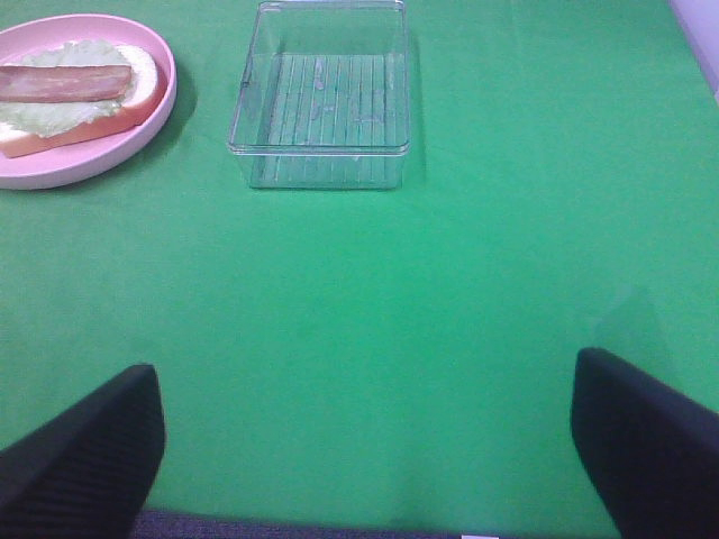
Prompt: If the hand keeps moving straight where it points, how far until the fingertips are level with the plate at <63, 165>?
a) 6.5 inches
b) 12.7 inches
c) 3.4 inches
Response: b) 12.7 inches

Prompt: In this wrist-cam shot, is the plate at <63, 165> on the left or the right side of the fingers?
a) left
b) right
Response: a) left

